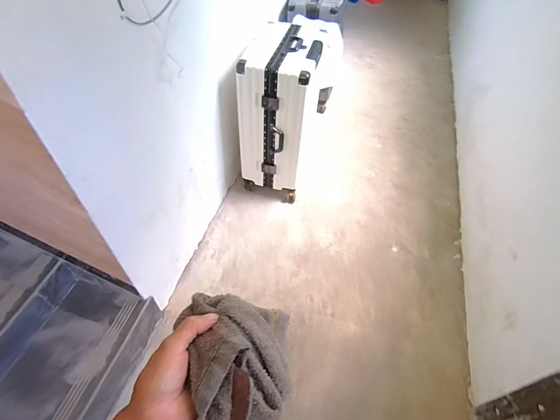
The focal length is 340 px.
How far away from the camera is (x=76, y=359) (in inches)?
41.87

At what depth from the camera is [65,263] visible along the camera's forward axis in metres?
1.16

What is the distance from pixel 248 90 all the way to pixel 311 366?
3.579 feet

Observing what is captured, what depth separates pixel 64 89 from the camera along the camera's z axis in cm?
69.4

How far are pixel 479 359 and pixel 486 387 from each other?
0.09 meters

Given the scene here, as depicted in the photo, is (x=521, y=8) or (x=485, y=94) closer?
(x=521, y=8)

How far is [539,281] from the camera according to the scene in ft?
3.40

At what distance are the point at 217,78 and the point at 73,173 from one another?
755 millimetres

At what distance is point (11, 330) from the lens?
40.10 inches

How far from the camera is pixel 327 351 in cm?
129.2

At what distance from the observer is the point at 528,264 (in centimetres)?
109.4

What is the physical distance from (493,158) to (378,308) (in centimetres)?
82.3

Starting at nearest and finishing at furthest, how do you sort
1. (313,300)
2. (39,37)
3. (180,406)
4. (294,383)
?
(180,406) → (39,37) → (294,383) → (313,300)

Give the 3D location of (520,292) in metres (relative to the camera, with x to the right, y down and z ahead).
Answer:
(0.787, 0.269, 1.105)

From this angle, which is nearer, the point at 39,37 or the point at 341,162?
the point at 39,37

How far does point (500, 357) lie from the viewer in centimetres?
111.5

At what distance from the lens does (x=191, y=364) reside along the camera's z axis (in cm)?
32.4

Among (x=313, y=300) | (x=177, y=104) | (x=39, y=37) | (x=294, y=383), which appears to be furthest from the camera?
(x=313, y=300)

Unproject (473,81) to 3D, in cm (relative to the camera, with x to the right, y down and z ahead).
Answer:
(115.1, -76.4, 200.9)

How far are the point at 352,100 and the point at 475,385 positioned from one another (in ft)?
5.62

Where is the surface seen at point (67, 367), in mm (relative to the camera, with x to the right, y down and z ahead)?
(-657, 487, 1044)

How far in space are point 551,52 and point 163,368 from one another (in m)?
1.58

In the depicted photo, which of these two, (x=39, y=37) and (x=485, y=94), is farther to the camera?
(x=485, y=94)
